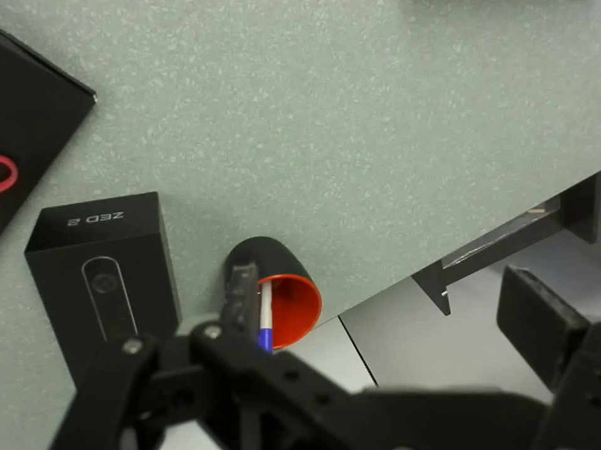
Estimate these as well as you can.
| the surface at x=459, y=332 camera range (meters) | 0.989 |
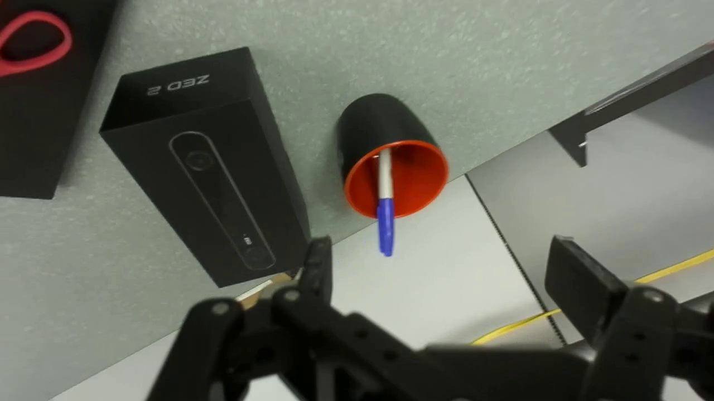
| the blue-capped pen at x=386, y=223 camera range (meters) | 0.353 |
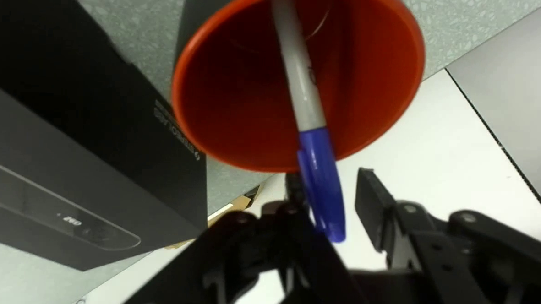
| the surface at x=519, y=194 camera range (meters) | 0.444 |
